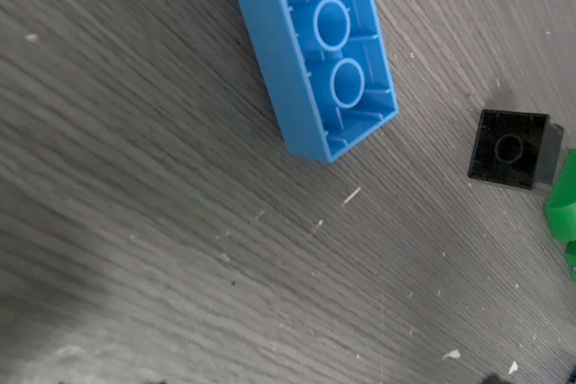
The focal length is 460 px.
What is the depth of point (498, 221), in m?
0.242
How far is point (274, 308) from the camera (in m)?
0.149
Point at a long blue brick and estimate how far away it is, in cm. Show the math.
Pixel: (306, 18)
Endpoints: (251, 40), (376, 8)
Size in the image = sqrt((376 - 251)**2 + (40 - 8)**2) = 129 px
Physical size ~ 3.6 cm
Distance = focal length * physical size / size in the image = 460 * 3.6 / 129 = 12.8 cm
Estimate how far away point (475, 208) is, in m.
0.226
